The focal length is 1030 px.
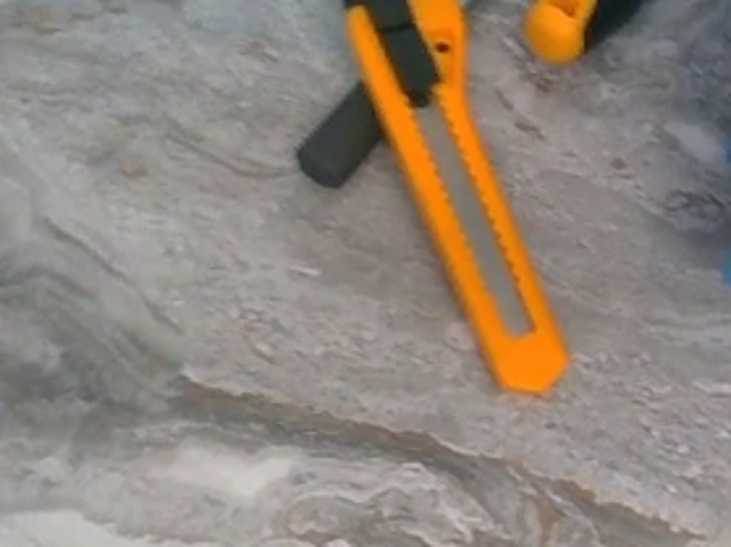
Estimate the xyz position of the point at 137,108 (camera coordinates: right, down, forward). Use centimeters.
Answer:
(-7.5, -5.5, 36.2)

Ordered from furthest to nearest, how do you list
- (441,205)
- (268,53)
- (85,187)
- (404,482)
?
(268,53) > (85,187) > (441,205) > (404,482)

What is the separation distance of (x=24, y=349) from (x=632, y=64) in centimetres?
22.8

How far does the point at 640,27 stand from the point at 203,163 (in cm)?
16.6

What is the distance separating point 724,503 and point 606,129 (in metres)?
0.137

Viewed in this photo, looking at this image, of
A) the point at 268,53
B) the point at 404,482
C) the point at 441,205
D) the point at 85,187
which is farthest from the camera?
the point at 268,53

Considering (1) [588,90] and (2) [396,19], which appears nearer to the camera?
(2) [396,19]

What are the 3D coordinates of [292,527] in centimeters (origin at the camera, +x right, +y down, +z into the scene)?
(-2.1, 7.3, 29.7)

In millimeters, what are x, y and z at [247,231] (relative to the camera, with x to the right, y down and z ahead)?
(-37, -13, 341)

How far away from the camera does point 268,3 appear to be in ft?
1.253

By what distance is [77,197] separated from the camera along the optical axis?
346mm

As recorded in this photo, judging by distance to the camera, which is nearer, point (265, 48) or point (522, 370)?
point (522, 370)

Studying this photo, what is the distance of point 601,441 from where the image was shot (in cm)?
30.7

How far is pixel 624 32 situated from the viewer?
378mm

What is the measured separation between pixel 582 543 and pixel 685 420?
52 mm

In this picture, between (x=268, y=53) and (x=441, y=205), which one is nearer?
(x=441, y=205)

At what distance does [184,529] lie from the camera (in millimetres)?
297

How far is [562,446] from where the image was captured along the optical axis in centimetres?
30.7

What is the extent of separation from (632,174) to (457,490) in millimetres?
128

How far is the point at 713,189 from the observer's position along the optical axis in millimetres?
348

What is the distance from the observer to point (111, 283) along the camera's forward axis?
1.091 ft

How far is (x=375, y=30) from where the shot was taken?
34.1 centimetres

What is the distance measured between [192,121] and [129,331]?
78 mm
